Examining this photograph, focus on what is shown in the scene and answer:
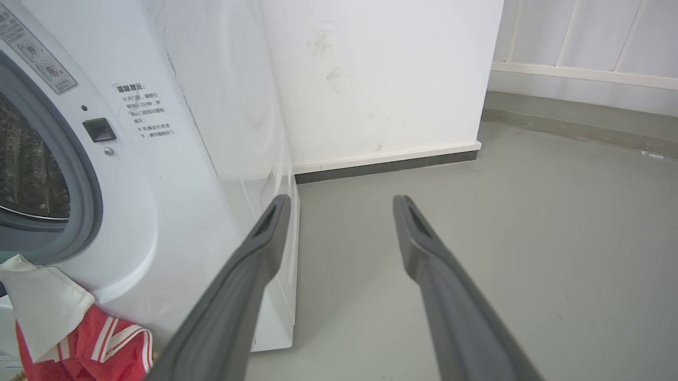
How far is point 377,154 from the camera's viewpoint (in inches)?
37.55

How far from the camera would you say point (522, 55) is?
1.193m

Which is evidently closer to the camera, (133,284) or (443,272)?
(443,272)

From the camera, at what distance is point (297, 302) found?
0.603 metres

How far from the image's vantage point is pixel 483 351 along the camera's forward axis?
0.191 feet

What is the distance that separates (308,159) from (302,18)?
0.432 m

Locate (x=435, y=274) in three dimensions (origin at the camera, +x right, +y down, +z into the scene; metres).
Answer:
(0.030, 0.026, 0.078)

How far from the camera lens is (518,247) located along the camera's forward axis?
0.662 meters

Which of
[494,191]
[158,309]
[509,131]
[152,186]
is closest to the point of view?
[152,186]

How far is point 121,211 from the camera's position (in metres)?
0.304

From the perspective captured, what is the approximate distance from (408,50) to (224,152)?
0.684m

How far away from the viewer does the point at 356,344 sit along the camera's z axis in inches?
20.31

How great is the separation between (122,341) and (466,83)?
40.68 inches

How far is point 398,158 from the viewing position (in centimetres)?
94.7

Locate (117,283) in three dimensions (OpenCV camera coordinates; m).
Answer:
(-0.318, 0.140, 0.369)

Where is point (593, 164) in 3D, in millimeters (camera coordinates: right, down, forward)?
(916, -80, 903)

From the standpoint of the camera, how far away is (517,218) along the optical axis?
74.4 centimetres

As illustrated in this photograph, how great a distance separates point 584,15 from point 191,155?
149.7cm

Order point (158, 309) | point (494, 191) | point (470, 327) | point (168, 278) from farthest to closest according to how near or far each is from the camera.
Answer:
point (494, 191), point (158, 309), point (168, 278), point (470, 327)

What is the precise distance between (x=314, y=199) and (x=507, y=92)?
1.212 m

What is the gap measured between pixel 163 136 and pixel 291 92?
63.1cm
